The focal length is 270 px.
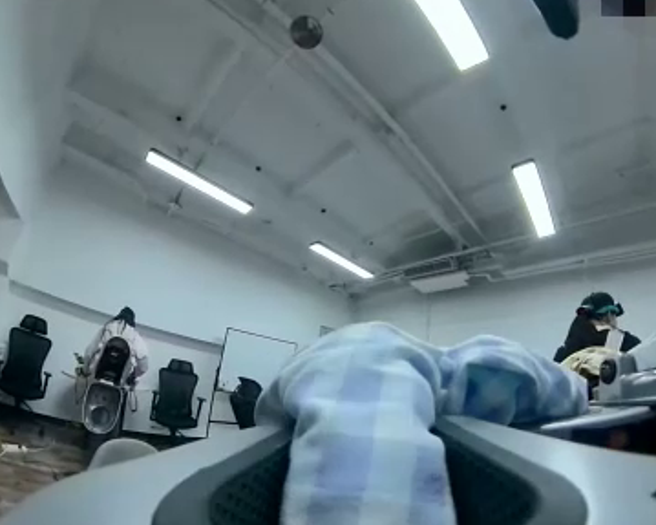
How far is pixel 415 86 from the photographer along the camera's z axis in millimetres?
2215

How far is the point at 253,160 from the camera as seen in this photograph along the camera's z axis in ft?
10.222

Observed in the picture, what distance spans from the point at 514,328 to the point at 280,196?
12.125ft

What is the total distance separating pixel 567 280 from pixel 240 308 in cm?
483.1

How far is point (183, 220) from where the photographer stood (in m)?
3.822

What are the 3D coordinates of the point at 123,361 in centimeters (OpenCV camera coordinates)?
(-184.6, 82.0, 212.6)

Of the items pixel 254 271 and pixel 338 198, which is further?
pixel 254 271

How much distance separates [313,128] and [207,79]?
109.3cm

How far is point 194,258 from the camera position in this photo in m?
3.837

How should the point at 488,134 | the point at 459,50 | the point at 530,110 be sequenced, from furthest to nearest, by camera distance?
the point at 488,134
the point at 530,110
the point at 459,50

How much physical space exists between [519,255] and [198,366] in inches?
190.64

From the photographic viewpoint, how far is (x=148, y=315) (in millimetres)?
3255

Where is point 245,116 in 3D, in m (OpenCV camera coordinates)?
(-0.833, -1.449, 2.611)

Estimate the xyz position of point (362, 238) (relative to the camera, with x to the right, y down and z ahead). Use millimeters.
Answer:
(530, -374, 4253)

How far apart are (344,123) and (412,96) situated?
676 mm

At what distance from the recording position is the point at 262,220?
4.038 meters

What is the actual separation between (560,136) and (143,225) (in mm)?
5016

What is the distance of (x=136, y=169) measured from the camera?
122.75 inches

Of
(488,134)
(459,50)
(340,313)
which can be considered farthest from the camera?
(340,313)

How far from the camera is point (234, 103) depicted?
97.71 inches

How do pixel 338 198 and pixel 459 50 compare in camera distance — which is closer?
pixel 459 50

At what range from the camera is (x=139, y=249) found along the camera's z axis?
3343mm
